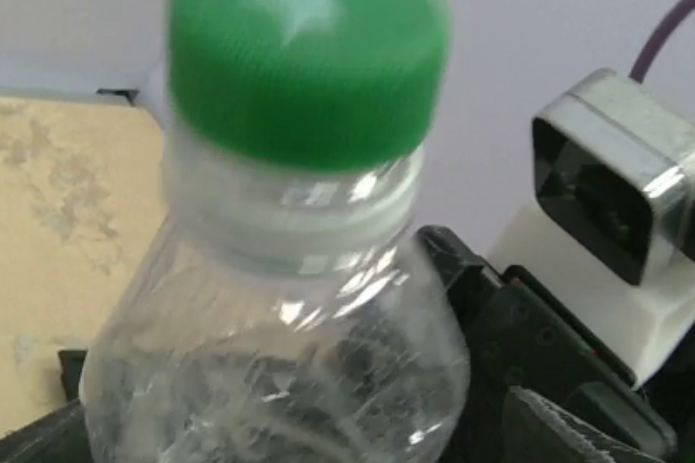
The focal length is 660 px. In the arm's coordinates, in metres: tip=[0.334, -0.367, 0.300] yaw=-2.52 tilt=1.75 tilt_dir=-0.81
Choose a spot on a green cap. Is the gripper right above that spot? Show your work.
Green cap: pixel (308, 41)
Spot straight below the gripper: below the picture
Error right in the picture ≈ -0.054 m
Error up in the picture ≈ -0.040 m (measured in the arm's xy plane; from this camera angle, the point appears above the landing spot)
Picture right, in the arm's axes = (cos(yaw), sin(yaw)) = (cos(-2.52), sin(-2.52)) = (-0.813, -0.582)
Picture up, in the arm's axes = (-sin(yaw), cos(yaw)) = (0.582, -0.813)
Move = error right * picture right + error up * picture up = -0.054 * (-0.813, -0.582) + (-0.040) * (0.582, -0.813) = (0.021, 0.064) m
Target = tip + move = (0.334, -0.367) + (0.021, 0.064) = (0.355, -0.303) m
Length of the move = sqrt(0.021^2 + 0.064^2) = 0.067 m
Lined up (within 0.02 m)? 0.067 >= 0.02, so no
